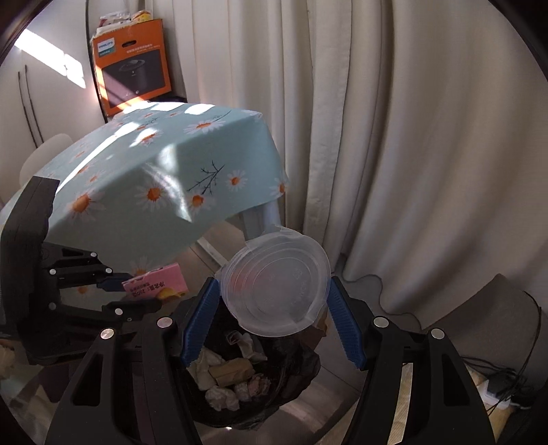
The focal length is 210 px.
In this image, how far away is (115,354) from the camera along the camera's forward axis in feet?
0.164

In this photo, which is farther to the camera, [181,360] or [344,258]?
[344,258]

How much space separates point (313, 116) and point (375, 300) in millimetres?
761

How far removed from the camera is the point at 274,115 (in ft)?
2.038

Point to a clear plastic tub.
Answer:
(276, 284)

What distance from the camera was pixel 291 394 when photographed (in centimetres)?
24.5

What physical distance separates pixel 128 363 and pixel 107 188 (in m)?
0.210

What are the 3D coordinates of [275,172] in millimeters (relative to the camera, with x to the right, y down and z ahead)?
(12, -103, 376)

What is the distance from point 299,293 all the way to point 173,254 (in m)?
0.253

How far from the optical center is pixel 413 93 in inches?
12.50

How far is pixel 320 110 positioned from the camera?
49.9 centimetres

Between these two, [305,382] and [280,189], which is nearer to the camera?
[305,382]

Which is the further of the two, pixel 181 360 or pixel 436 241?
pixel 436 241

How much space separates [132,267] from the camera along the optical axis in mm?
261

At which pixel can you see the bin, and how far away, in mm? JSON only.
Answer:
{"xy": [260, 373], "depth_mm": 365}

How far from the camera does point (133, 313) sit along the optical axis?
14.6 cm

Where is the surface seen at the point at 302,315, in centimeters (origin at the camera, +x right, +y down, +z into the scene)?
(2.2, 5.6, 12.6)

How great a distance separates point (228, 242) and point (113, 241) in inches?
33.95

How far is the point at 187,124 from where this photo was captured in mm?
291

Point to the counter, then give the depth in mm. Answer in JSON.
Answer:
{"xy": [144, 191], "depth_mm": 229}
